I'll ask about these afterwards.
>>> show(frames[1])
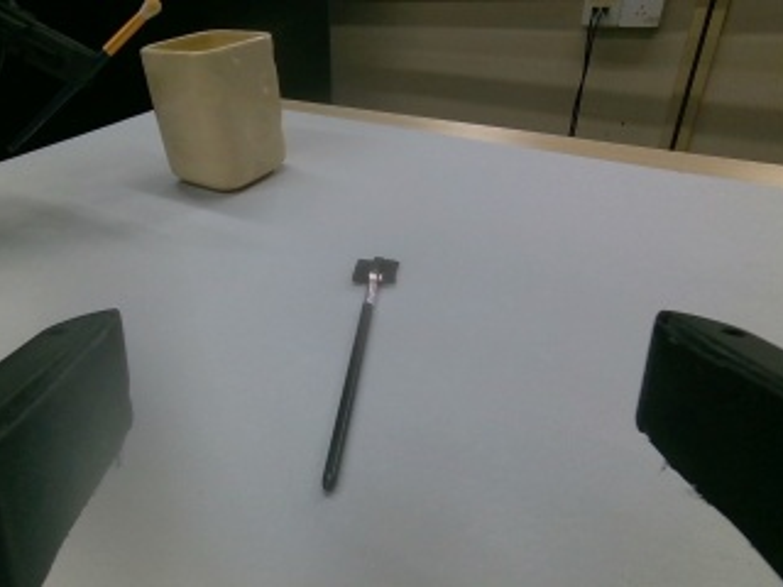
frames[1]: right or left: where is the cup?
left
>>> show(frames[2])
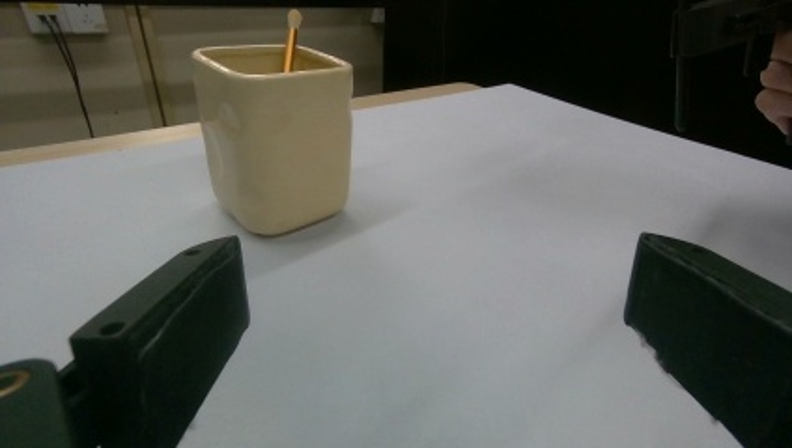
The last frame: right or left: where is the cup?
left
